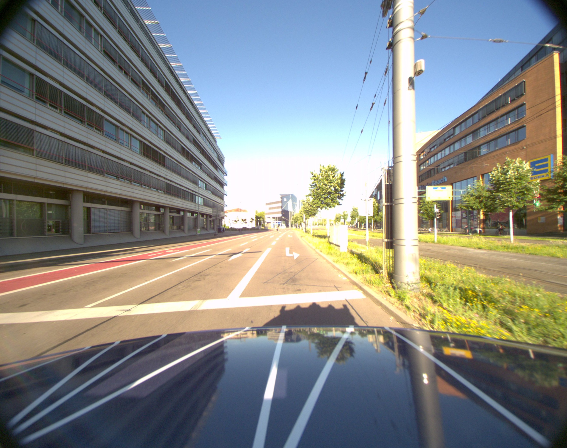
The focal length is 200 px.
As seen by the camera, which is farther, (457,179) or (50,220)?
(457,179)

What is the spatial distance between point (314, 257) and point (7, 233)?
57.1 feet

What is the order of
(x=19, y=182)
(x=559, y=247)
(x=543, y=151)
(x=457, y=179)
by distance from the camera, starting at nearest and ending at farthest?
(x=19, y=182) < (x=559, y=247) < (x=543, y=151) < (x=457, y=179)

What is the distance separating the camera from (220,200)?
5298cm

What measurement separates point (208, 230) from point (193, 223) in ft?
25.6

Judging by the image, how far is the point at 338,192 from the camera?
13992 mm

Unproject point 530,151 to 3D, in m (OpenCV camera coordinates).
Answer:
(34.14, -10.40, 27.65)

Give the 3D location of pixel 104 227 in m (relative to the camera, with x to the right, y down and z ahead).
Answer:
(-15.60, 0.07, 17.20)

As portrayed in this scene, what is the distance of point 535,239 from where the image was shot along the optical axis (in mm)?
21993

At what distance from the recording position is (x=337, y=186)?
44.9ft

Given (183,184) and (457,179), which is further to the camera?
(457,179)

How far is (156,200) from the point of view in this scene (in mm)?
22829

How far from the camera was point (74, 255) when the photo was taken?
12.5 meters

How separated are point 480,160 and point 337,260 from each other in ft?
143

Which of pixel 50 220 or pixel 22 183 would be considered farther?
pixel 50 220

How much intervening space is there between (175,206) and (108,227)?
34.3ft

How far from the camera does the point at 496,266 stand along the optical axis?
8.56 m

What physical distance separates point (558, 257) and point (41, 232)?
1169 inches

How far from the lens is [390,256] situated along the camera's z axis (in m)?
4.86

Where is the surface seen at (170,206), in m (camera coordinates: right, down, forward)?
(-15.09, -2.60, 26.23)

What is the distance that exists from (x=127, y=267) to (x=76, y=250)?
9179 mm

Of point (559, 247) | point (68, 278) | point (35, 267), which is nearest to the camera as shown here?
point (68, 278)

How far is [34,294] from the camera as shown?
545 centimetres
